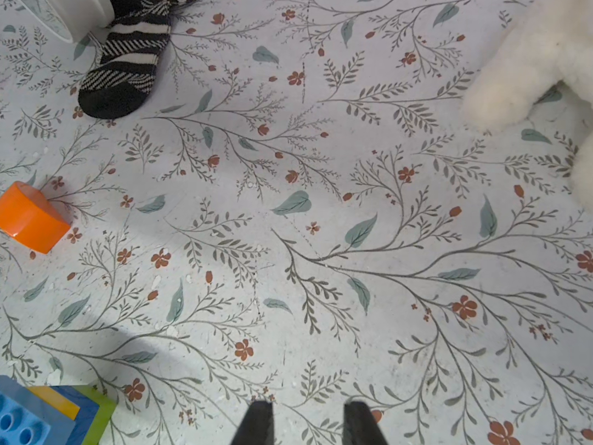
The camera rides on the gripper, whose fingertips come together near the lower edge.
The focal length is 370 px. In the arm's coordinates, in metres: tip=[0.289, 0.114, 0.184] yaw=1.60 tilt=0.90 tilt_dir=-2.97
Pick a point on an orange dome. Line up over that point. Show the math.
Orange dome: at (29, 217)
Where the gripper would land: (352, 405)
Gap right in the image: about -0.273 m
Gap up in the image: about 0.133 m
Image right, in the arm's axes = (cos(yaw), sin(yaw)) = (cos(1.60), sin(1.60)) = (-0.029, 1.000)
Image up, in the arm's axes = (-sin(yaw), cos(yaw)) = (-1.000, -0.029)
Move = gap right * image right + gap up * image up = -0.273 * (-0.029, 1.000) + 0.133 * (-1.000, -0.029) = (-0.125, -0.277) m
Target = tip + move = (0.289, 0.114) + (-0.125, -0.277) = (0.164, -0.163) m
Distance to move = sqrt((-0.125)^2 + (-0.277)^2) = 0.304 m
Lined up already (within 0.02 m)? 0.304 >= 0.02, so no
